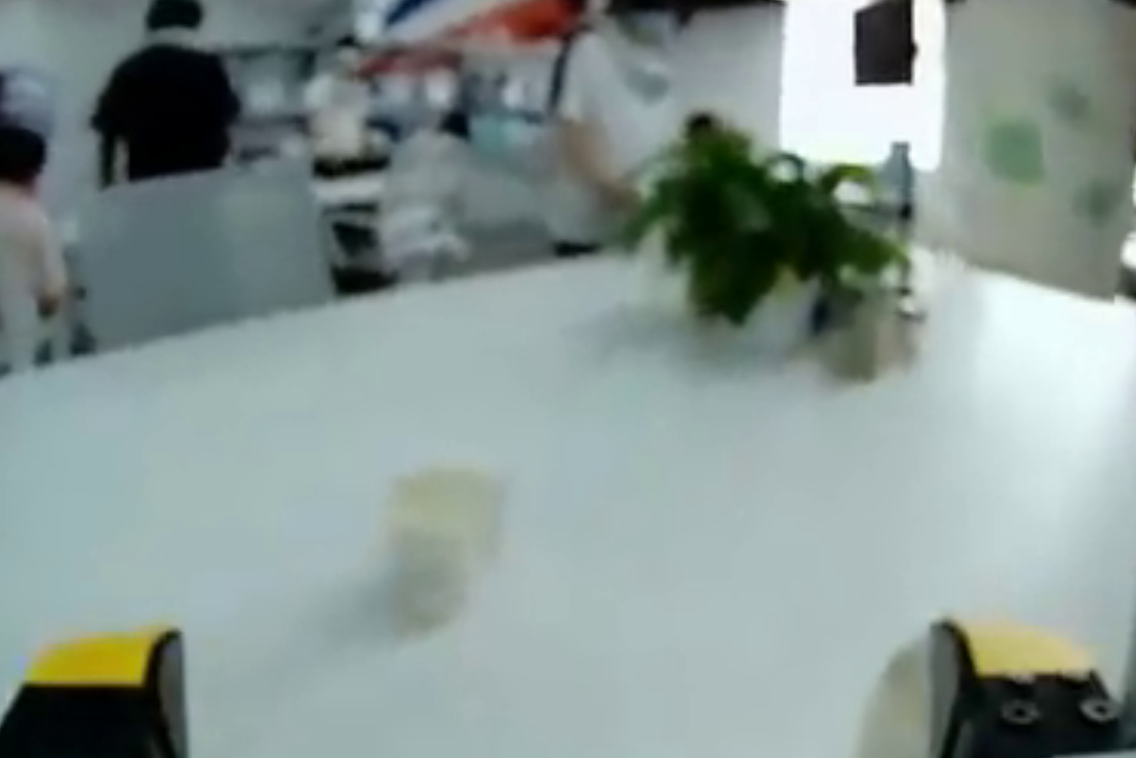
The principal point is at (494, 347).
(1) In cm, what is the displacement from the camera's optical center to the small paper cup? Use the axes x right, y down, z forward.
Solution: [-5.7, 10.8, 37.4]
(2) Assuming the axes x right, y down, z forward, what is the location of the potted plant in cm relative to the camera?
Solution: [24.9, -14.7, 74.1]
